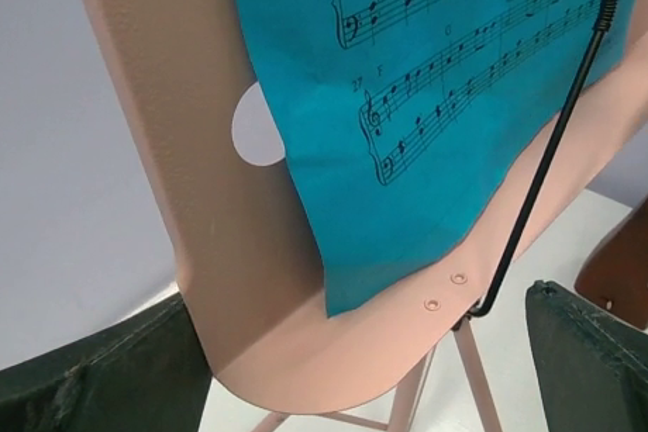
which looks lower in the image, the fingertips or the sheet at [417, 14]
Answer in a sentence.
In the image, the fingertips appear lower than the sheet at [417, 14].
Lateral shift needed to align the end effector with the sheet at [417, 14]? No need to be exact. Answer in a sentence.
To line the gripper up with the sheet at [417, 14], it needs to move 1cm to the right.
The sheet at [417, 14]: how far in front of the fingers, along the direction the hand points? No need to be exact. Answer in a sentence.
The along-axis distance from the fingertips to the sheet at [417, 14] works out to 6cm.
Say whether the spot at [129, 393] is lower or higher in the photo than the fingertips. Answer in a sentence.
The spot at [129, 393] is lower in the photo.
